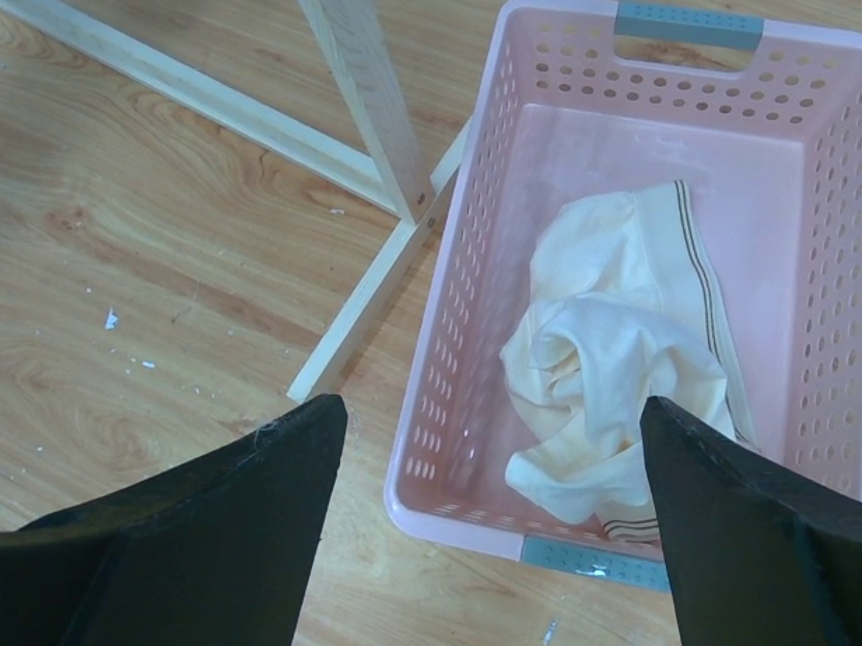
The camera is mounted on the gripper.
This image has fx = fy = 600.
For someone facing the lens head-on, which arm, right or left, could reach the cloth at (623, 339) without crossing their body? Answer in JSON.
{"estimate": "left"}

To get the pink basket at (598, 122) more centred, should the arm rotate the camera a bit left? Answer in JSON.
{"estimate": "no"}

